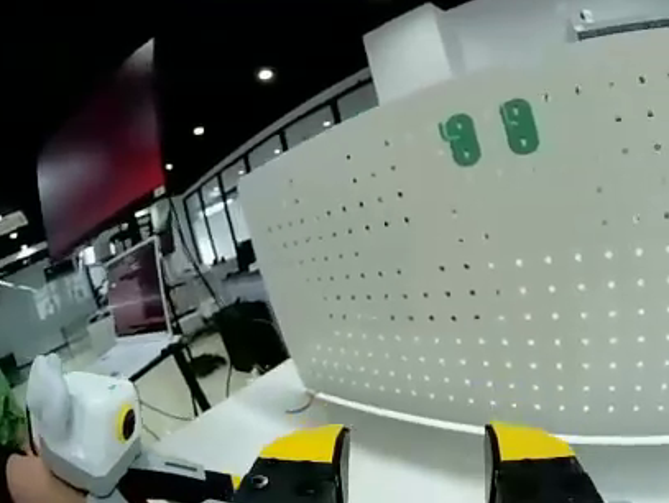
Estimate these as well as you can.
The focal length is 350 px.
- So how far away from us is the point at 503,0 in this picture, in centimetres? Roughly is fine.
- About 202 cm
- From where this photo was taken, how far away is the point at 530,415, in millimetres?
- About 286 mm
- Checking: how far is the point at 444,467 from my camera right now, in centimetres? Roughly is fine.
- About 30 cm
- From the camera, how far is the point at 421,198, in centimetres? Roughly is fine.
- About 31 cm
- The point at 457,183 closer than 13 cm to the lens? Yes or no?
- No
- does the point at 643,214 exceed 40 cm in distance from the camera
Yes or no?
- No
